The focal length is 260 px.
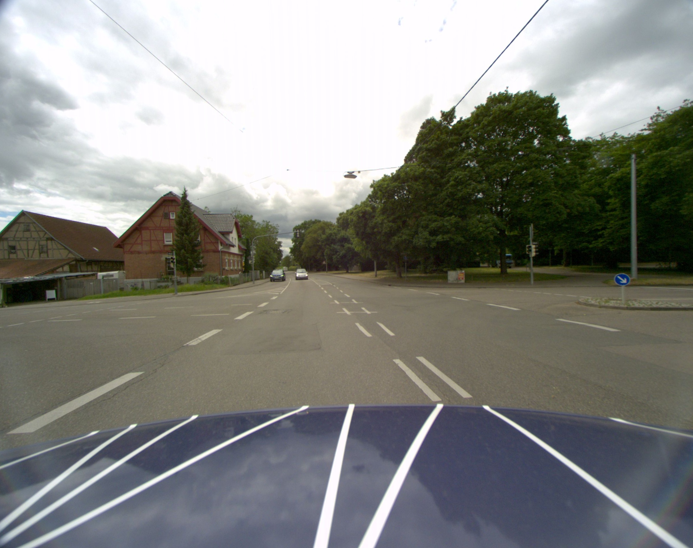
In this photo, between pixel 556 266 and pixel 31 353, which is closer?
pixel 31 353

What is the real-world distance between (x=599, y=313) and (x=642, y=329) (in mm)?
2034

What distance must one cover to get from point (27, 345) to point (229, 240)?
2700cm

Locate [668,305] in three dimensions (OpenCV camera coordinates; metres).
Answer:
(11.24, 1.09, 8.84)

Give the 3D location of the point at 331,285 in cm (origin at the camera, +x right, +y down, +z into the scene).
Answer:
(-144, 113, 2629)

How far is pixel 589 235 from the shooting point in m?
33.4

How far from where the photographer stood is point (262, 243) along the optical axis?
5213cm

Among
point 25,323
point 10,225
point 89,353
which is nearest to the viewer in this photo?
point 89,353

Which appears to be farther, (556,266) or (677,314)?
(556,266)

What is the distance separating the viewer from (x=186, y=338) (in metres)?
7.01

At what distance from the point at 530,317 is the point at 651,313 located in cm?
372

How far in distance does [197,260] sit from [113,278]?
1472 centimetres

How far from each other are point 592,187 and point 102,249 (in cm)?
6553

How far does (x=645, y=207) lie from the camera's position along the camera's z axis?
75.8 ft

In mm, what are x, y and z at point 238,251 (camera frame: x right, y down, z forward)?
(-15034, -3124, 36801)

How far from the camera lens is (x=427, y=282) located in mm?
24635

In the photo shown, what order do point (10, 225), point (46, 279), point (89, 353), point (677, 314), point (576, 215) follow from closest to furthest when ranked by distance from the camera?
point (89, 353)
point (677, 314)
point (576, 215)
point (46, 279)
point (10, 225)

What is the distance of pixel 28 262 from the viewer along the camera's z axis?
110 ft

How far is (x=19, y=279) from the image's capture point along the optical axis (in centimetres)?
2834

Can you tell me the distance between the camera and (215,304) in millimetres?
14653

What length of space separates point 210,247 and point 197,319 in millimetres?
23207

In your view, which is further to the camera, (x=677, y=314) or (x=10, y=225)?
(x=10, y=225)

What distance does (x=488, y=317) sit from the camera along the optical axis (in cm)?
853
